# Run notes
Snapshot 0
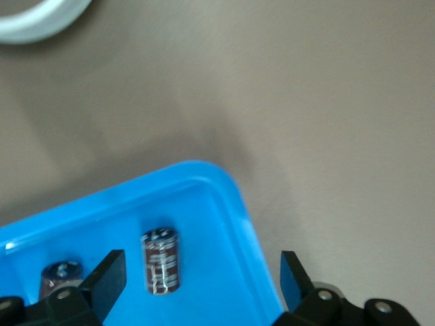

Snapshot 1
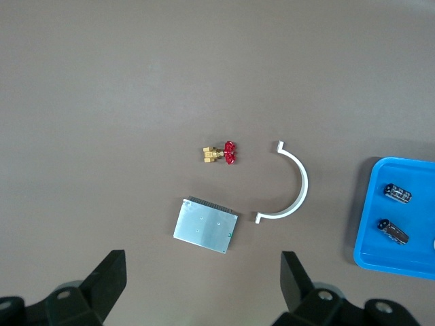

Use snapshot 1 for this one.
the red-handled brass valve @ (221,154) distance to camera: 59.4 cm.
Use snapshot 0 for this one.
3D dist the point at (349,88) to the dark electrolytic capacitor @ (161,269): 20.8 cm.
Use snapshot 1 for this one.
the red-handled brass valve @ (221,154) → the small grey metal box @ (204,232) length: 18.3 cm.
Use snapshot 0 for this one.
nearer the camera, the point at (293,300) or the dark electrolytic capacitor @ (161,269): The point at (293,300).
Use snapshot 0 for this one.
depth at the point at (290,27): 20.5 cm.
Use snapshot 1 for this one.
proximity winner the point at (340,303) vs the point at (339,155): The point at (340,303).
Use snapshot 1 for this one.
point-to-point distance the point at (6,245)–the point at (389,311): 87.9 cm.
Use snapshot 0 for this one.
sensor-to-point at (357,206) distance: 22.6 cm.
